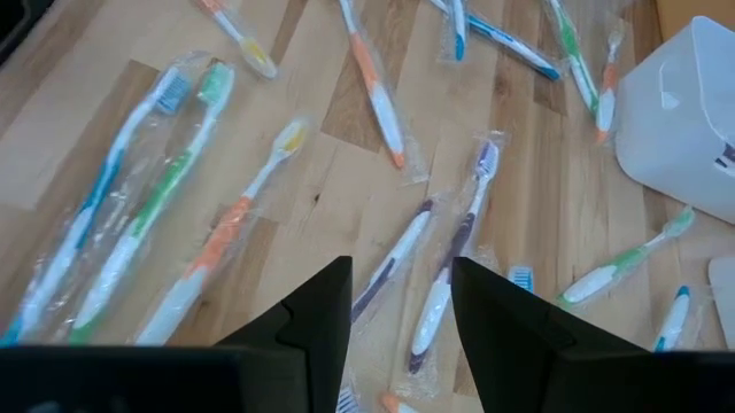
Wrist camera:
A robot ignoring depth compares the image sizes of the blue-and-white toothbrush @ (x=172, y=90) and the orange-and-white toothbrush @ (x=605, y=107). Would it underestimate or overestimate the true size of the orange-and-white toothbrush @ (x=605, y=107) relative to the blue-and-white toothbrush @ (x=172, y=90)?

underestimate

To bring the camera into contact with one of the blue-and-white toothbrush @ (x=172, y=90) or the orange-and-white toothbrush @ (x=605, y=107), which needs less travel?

the blue-and-white toothbrush

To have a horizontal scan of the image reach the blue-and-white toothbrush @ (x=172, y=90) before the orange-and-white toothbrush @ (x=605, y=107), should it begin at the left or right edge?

left

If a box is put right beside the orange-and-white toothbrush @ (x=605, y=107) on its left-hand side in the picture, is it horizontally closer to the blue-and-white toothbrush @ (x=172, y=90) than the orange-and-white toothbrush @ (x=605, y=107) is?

yes

